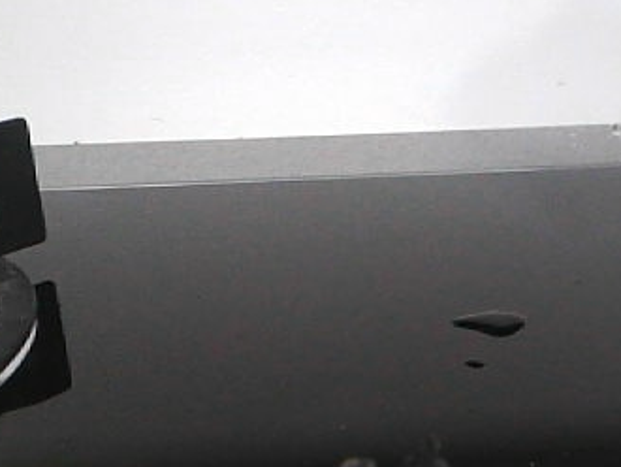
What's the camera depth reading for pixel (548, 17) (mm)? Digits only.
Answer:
534
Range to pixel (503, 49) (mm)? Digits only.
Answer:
541
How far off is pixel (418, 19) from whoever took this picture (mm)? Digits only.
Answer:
532
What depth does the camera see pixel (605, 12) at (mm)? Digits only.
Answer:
535
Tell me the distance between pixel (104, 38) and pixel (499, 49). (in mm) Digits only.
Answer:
223
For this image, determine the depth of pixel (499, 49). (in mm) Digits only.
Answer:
541
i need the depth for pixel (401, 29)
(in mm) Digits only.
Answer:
534
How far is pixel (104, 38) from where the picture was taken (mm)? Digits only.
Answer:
528
